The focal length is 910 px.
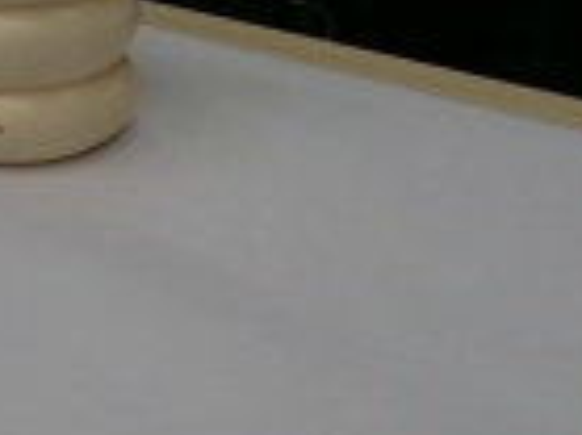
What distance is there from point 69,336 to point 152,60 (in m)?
0.236

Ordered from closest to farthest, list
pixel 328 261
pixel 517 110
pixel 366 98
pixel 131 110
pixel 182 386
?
pixel 182 386 → pixel 328 261 → pixel 131 110 → pixel 366 98 → pixel 517 110

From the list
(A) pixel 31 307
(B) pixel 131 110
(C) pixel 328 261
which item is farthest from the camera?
(B) pixel 131 110

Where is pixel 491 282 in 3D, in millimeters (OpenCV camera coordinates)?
(65, 23, 335)

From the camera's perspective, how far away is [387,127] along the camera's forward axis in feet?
1.428

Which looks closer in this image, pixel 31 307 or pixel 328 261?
pixel 31 307

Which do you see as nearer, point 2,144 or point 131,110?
point 2,144

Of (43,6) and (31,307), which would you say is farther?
(43,6)

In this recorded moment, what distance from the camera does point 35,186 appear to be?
1.171ft

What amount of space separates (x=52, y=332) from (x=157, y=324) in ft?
0.111

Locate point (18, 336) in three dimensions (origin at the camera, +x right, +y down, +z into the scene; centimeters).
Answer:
(-8.4, 3.6, 27.3)

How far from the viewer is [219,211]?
355 millimetres

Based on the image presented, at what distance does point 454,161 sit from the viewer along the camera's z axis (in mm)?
413

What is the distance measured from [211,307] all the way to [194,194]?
0.075 m

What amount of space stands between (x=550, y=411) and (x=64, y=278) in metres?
0.154

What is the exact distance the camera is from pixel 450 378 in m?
0.284

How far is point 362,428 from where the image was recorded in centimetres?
26.0

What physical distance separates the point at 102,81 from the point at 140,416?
0.168 metres

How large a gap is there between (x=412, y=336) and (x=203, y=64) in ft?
0.757

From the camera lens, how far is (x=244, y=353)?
28.1 cm

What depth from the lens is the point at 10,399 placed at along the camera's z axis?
248mm

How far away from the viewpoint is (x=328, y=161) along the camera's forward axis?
402 mm

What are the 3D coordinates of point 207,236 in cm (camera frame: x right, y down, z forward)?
(-3.1, 0.7, 33.8)
